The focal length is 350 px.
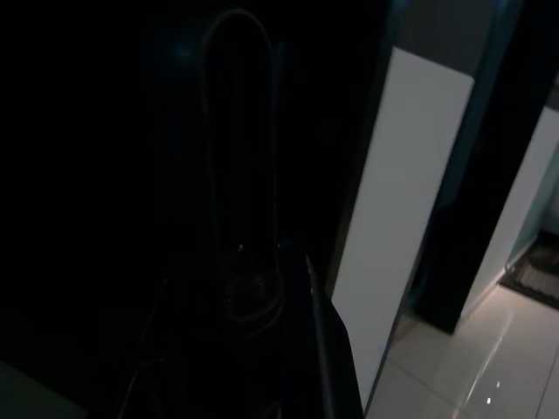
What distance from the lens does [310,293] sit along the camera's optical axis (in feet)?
0.237

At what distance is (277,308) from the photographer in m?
0.070

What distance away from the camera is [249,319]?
0.222 ft

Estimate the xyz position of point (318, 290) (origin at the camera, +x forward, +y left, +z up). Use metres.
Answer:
(0.074, -0.008, -0.018)

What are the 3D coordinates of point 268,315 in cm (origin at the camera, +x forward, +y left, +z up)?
(6.9, 0.2, -2.2)

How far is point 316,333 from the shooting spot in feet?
0.213

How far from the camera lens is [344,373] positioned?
0.202 feet

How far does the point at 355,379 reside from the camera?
0.062 metres

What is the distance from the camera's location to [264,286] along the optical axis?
7.2cm

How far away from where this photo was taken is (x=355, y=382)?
0.062 metres

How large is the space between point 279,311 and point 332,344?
0.012m

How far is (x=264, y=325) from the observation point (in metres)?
0.068

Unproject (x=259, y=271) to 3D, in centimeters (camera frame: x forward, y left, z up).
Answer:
(7.4, 0.4, -1.4)
